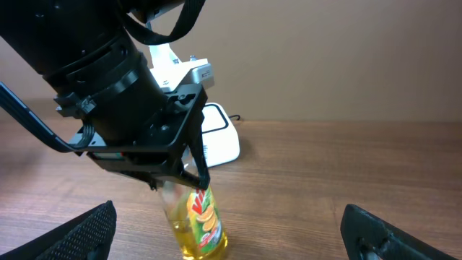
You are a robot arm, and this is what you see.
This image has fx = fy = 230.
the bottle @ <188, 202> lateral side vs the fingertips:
Left
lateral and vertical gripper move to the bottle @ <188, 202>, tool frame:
Left 2 inches and down 4 inches
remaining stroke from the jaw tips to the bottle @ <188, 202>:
4 inches
